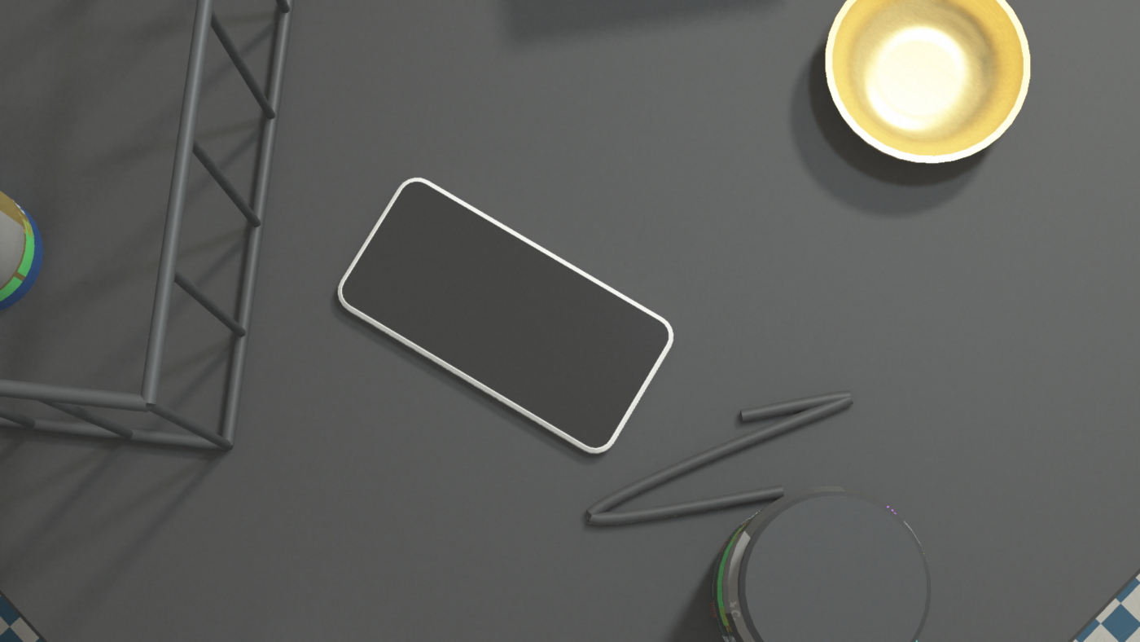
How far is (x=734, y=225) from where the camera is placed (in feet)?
3.00

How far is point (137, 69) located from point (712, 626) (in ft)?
1.24

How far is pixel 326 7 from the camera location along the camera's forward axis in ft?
3.06

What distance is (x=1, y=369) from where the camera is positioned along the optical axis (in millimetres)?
905

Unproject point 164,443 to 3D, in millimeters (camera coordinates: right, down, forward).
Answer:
(-186, 56, 893)

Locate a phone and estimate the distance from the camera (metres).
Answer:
(506, 315), 0.900 metres

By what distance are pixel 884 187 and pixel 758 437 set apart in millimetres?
133

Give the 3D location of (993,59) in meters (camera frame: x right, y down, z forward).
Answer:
(0.199, -0.123, 0.915)

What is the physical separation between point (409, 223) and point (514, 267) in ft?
0.17

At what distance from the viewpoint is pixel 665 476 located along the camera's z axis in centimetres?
89.0

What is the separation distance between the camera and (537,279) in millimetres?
902

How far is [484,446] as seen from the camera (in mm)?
899

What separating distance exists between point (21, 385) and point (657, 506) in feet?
0.98

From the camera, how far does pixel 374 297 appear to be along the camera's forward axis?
901 millimetres

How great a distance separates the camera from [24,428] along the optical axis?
895 mm
